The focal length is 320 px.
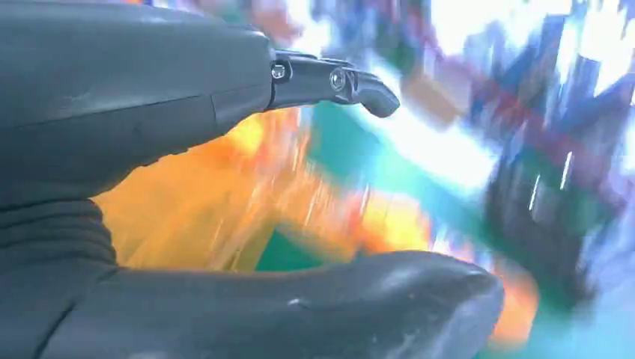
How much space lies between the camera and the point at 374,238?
36.5cm

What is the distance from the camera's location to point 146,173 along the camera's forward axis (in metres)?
0.287

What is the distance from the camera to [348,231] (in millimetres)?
386

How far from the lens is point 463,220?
1.981 feet

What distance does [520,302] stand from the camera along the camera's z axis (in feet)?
1.261
